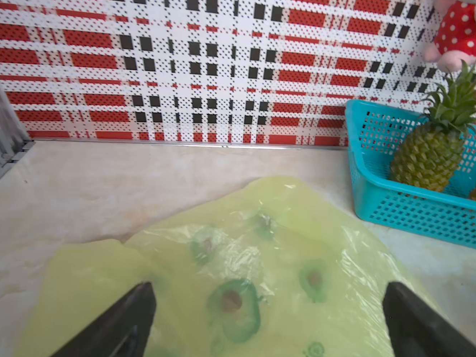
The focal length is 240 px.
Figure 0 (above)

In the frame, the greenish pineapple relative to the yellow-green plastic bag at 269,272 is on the right.
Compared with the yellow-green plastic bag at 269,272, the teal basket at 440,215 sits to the right in the photo.
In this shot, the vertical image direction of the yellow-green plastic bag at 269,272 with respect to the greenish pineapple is down.
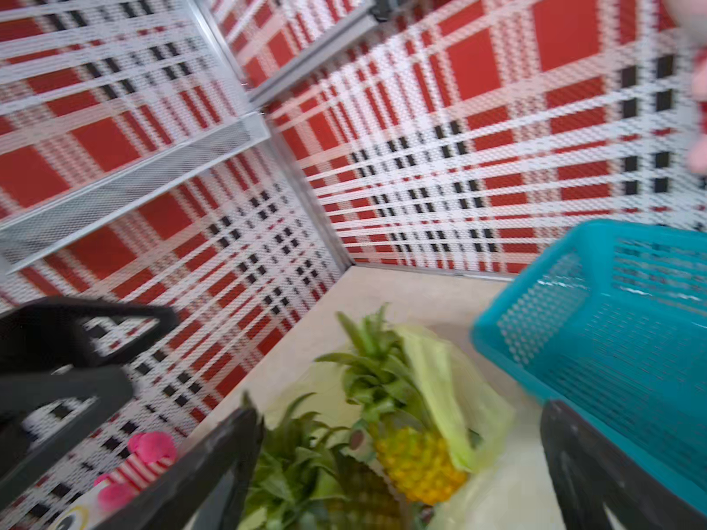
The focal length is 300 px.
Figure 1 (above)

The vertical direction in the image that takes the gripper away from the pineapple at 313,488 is up.
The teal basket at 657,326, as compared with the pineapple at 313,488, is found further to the right in the image.
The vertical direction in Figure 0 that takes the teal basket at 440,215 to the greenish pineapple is up.
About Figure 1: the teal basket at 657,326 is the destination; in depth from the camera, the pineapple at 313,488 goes farther
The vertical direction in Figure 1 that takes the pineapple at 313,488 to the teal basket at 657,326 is up.
